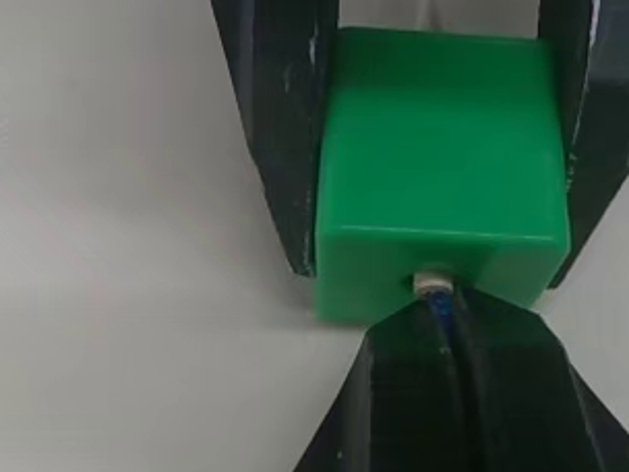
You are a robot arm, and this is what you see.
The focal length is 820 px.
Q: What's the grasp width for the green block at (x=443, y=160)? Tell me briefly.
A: From the image, the width of the green block at (x=443, y=160) is estimated at 2.8 centimetres.
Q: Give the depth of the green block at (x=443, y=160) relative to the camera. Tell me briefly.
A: The range from the camera to the green block at (x=443, y=160) is 9.5 centimetres.
